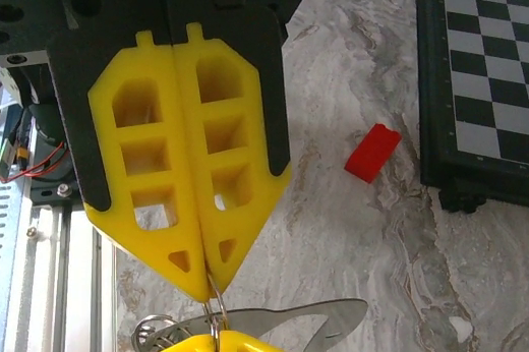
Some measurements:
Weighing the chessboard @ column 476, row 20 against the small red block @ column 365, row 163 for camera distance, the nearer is the small red block.
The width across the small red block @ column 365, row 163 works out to 3.0 centimetres.
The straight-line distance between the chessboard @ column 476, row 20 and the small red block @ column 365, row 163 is 27.9 centimetres.
